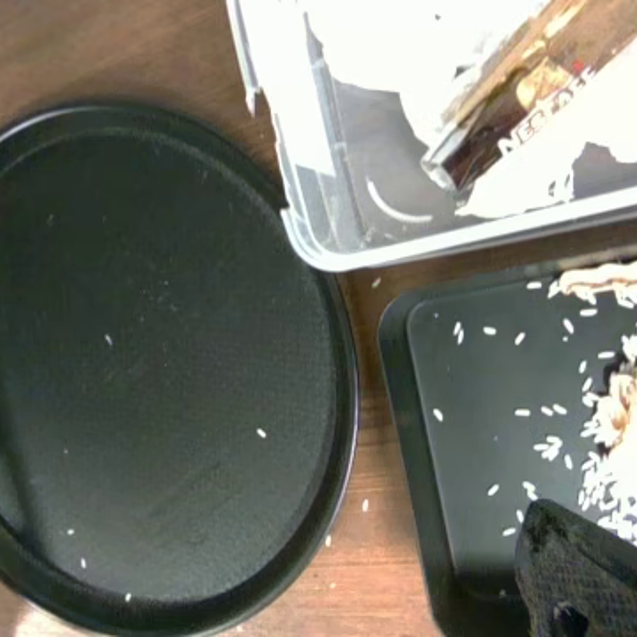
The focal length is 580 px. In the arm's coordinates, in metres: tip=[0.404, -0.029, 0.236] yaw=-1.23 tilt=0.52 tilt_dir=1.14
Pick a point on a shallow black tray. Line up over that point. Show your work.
Shallow black tray: pixel (478, 379)
Where the gripper would land: (406, 353)
Gap right in the picture ~ 0.037 m
Gap up in the picture ~ -0.012 m
Picture right, in the arm's axes = (cos(yaw), sin(yaw)) = (cos(-1.23), sin(-1.23)) = (0.334, -0.942)
Picture up, in the arm's axes = (-sin(yaw), cos(yaw)) = (0.942, 0.334)
Move = gap right * picture right + gap up * picture up = 0.037 * (0.334, -0.942) + (-0.012) * (0.942, 0.334) = (0.001, -0.039) m
Goal = tip + move = (0.404, -0.029) + (0.001, -0.039) = (0.405, -0.068) m
Distance to move = sqrt(0.001**2 + (-0.039)**2) = 0.039 m
Lined up before the move (within 0.02 m)? 0.039 >= 0.02, so no
